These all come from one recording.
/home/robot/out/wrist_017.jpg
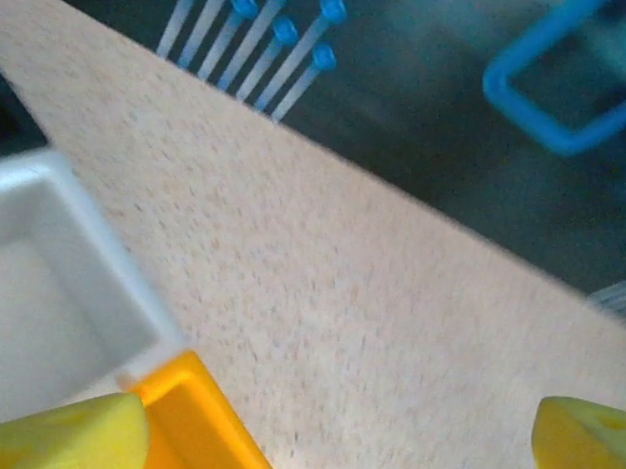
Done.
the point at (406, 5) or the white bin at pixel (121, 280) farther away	the point at (406, 5)
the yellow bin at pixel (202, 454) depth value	26 cm
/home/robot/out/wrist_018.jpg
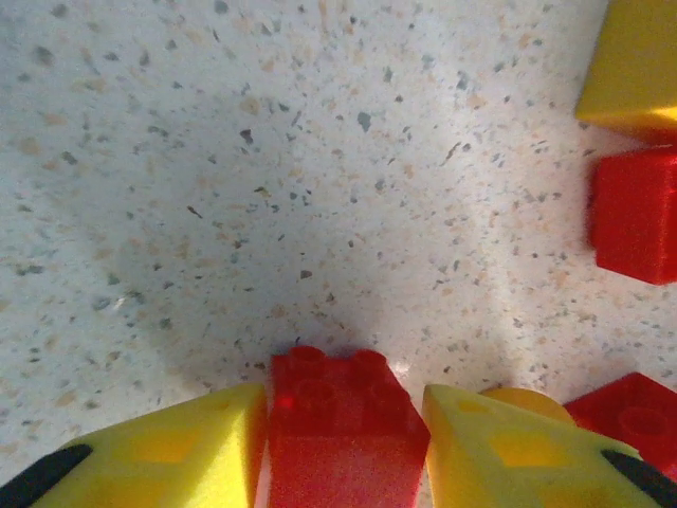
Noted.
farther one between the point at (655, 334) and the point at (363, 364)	the point at (655, 334)
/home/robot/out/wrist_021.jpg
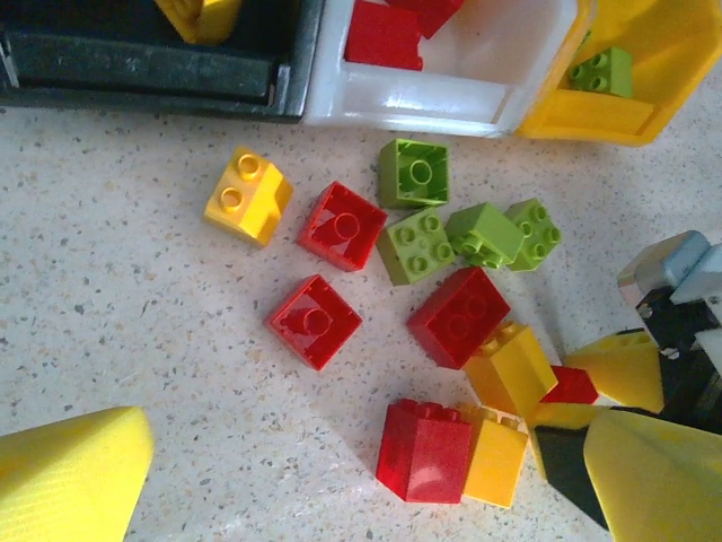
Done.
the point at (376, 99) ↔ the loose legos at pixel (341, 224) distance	6 cm
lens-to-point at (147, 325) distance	19 cm
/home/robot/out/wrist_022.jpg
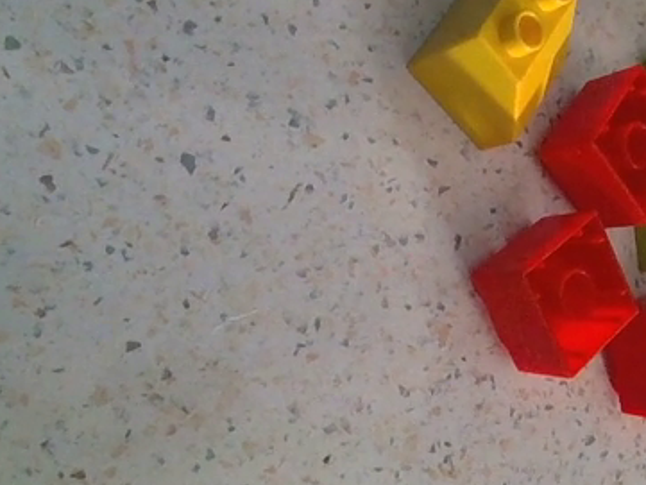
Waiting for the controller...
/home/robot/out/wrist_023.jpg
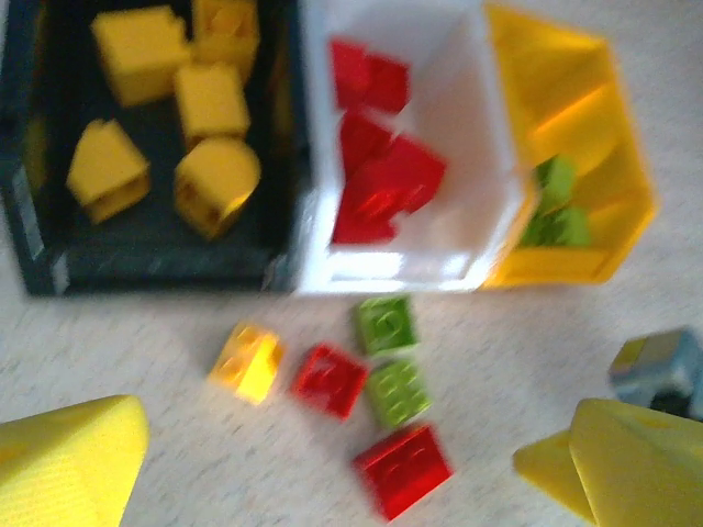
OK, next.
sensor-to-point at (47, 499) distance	7 cm
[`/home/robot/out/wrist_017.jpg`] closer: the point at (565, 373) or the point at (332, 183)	the point at (332, 183)
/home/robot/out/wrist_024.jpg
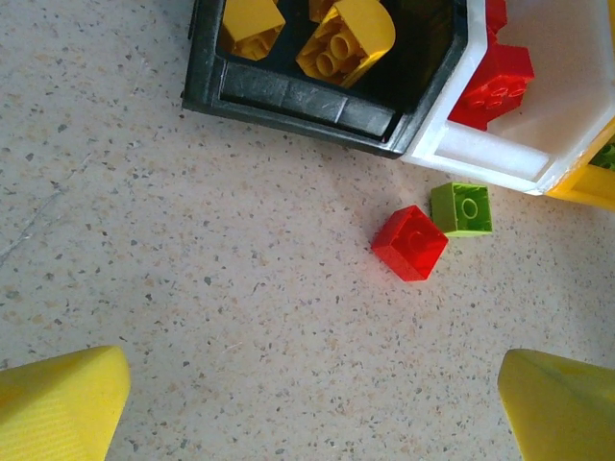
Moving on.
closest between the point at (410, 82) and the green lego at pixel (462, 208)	the point at (410, 82)
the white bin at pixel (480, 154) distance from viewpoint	22 cm
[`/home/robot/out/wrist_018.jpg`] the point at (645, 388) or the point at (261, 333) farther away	the point at (645, 388)
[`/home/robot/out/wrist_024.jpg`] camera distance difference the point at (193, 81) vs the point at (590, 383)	9 cm
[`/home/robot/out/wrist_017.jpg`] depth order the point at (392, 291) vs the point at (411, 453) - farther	the point at (392, 291)
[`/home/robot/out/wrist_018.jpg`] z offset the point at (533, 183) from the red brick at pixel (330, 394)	3 cm
